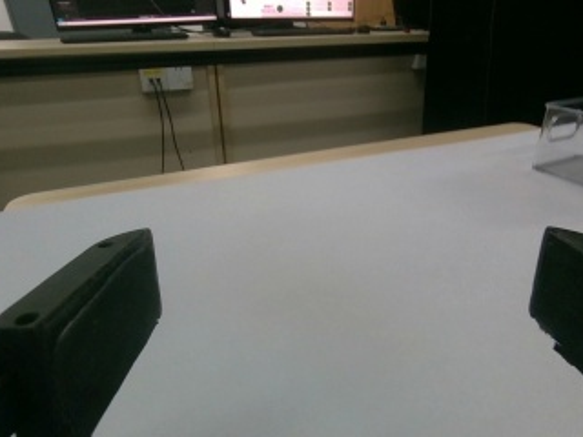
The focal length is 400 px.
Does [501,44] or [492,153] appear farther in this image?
[501,44]

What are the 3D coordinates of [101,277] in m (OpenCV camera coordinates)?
(-0.034, 0.011, 0.072)

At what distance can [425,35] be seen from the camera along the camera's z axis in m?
1.56

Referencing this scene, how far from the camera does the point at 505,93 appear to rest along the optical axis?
3.967 feet

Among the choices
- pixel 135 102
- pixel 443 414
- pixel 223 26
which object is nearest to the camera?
pixel 443 414

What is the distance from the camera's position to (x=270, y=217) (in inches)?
13.87

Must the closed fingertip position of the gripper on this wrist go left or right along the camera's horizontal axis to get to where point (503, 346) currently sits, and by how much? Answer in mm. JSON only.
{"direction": "right", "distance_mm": 103}

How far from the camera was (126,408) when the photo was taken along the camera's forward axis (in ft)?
0.62

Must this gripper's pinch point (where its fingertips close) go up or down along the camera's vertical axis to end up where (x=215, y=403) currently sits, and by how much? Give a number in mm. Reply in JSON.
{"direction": "down", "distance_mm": 81}

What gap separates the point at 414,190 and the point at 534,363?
0.732ft

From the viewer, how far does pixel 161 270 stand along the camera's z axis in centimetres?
28.6

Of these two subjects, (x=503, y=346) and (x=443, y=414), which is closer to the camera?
(x=443, y=414)

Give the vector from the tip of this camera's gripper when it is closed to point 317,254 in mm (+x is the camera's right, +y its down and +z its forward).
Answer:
(7, 19, 186)

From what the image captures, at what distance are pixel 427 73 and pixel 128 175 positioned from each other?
1.13 metres

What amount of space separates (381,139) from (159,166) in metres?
1.02

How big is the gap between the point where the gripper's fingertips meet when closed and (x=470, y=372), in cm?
13.6

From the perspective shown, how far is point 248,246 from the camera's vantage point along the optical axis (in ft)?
1.02

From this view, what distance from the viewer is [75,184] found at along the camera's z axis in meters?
1.38

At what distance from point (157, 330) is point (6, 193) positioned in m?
1.37

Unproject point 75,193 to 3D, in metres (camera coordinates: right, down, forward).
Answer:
(-0.247, -0.028, 0.460)

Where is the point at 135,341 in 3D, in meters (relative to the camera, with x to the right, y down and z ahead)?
(-0.032, 0.025, 0.081)

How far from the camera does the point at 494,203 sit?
0.37 metres

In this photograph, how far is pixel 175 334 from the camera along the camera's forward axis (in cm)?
23.0

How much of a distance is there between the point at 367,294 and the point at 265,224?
0.393 feet

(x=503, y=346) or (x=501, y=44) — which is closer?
(x=503, y=346)

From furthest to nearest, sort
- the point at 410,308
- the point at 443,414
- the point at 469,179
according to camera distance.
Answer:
the point at 469,179 > the point at 410,308 > the point at 443,414

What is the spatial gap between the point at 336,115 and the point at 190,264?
1.53 metres
